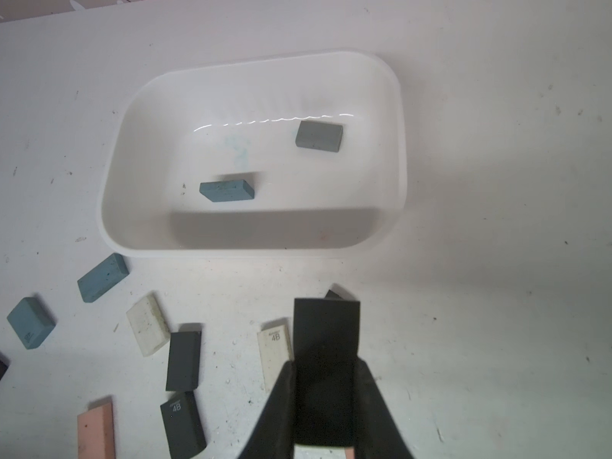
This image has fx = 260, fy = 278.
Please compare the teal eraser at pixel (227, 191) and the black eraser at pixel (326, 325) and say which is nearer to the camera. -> The black eraser.
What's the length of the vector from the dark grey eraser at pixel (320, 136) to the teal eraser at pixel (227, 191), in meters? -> 0.105 m.
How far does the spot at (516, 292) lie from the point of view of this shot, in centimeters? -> 19.8 cm.
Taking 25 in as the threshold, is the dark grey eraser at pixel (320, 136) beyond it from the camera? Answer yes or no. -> No.
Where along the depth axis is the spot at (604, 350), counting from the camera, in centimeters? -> 17.7 cm.
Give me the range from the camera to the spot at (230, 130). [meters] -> 0.293 m.
